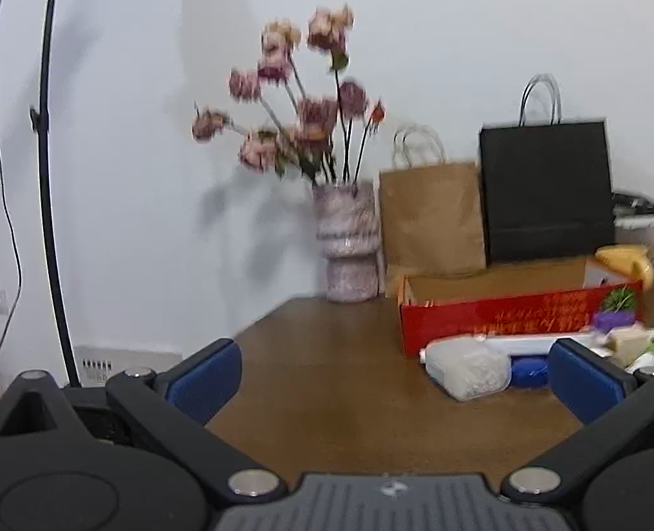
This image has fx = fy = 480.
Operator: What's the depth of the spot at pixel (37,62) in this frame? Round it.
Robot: Maybe 1.25 metres.
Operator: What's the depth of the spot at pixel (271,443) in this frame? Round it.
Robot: Maybe 0.42 metres.
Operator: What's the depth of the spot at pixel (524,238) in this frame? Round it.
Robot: Maybe 0.86 metres.
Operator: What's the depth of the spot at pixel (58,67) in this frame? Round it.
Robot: Maybe 1.23 metres.
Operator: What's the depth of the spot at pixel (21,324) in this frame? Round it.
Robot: Maybe 1.41 metres.
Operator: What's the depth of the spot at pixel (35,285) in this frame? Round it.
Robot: Maybe 1.36 metres.
